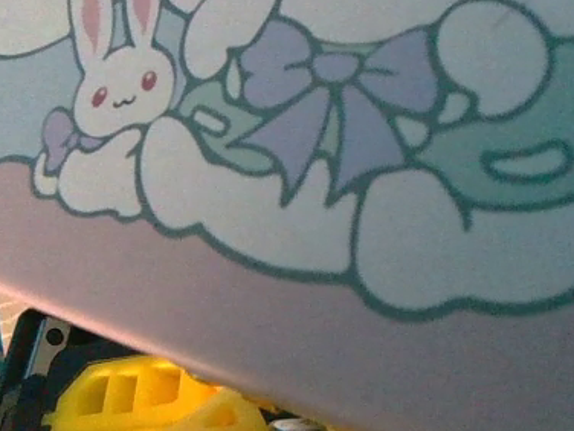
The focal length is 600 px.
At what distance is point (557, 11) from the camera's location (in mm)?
53

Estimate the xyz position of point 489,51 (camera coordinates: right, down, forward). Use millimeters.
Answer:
(19, -16, 56)

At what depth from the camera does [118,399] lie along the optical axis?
0.159m

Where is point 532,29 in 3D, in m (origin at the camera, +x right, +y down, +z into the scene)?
(0.023, -0.017, 0.054)

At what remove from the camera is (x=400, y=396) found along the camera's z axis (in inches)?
2.10

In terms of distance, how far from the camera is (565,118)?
0.051 m

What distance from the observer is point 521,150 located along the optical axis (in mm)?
52

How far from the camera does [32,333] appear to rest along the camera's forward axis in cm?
20.6

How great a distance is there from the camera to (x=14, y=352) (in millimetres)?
201

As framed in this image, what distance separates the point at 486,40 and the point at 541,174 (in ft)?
0.047

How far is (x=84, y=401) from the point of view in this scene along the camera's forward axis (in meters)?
0.165

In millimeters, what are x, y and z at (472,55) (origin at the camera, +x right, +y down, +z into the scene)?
(18, -15, 56)

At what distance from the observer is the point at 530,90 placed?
53 millimetres
